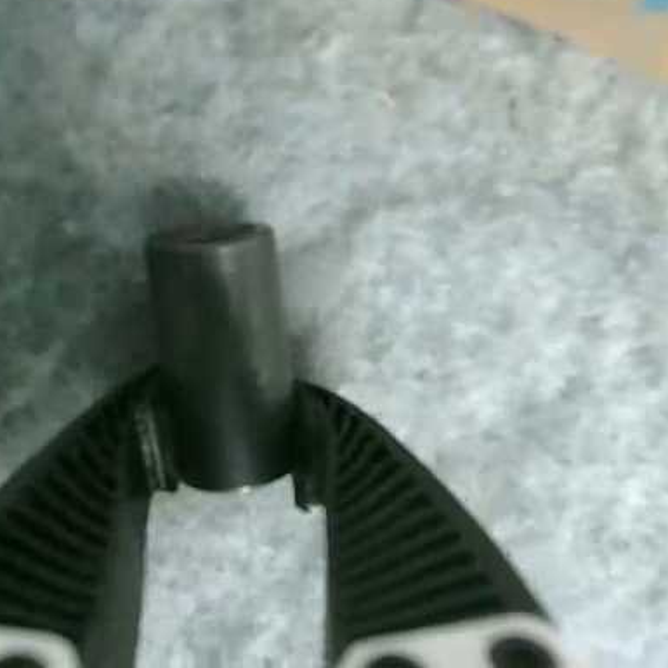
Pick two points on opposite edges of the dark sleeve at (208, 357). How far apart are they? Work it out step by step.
True span ~ 1.8 cm
Edge pixels: (163, 364), (289, 345)
Span in the image = sqrt((289 - 163)**2 + (364 - 345)**2) = 127 px
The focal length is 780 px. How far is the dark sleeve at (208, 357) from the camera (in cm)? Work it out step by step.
Depth = focal length * true span / span in the image = 780 * 1.8 / 127 = 11.1 cm
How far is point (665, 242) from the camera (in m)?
0.125
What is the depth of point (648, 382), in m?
0.125
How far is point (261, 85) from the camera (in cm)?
12.1
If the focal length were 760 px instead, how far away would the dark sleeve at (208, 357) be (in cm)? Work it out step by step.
Depth = focal length * true span / span in the image = 760 * 1.8 / 127 = 10.8 cm
